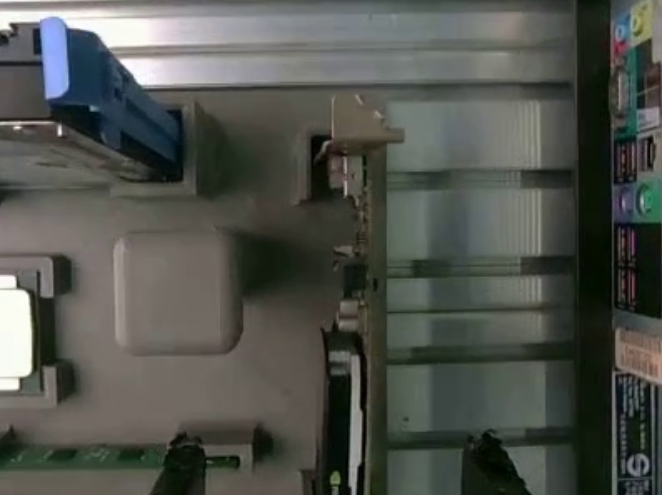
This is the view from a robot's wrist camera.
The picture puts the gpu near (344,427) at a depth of 8.6 inches.
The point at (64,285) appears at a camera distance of 11.1 inches.
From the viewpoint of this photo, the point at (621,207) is 11.1 inches away.
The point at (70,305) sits 11.3 inches from the camera.
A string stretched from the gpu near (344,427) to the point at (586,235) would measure 5.6 inches.
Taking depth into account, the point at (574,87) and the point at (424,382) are 5.7 inches apart.
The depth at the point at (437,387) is 11.9 inches.
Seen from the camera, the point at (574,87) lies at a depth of 11.4 inches.
